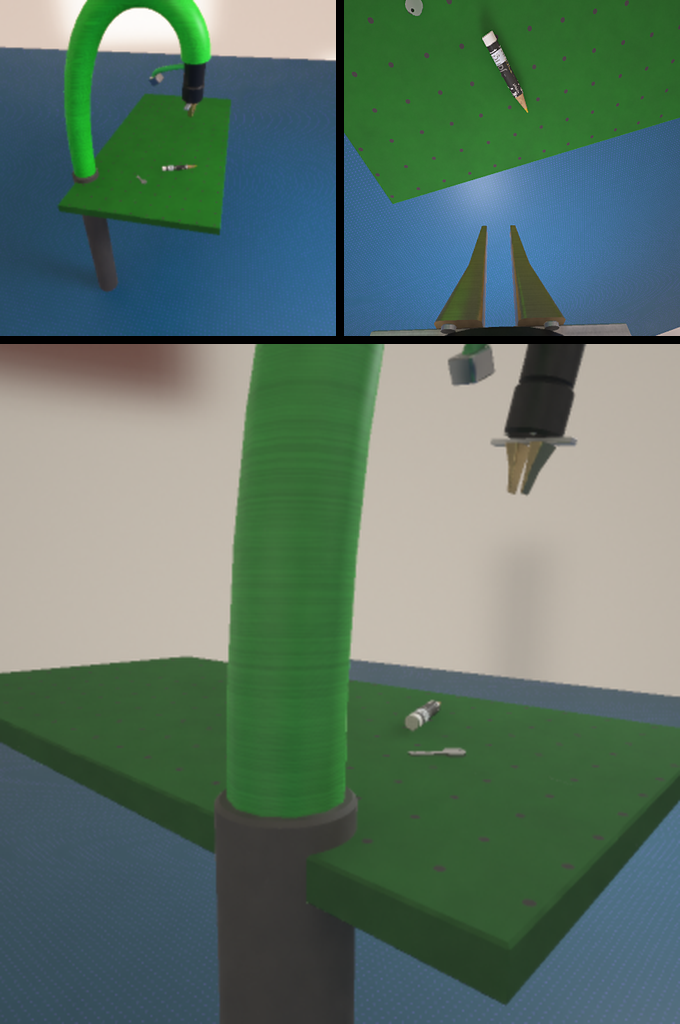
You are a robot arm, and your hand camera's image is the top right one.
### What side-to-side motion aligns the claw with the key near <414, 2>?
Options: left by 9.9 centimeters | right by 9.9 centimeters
left by 9.9 centimeters

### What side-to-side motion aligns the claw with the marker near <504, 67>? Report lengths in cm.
right by 1.3 centimeters

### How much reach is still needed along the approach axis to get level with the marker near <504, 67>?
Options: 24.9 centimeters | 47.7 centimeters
24.9 centimeters

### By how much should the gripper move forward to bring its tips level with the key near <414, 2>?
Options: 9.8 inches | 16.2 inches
9.8 inches

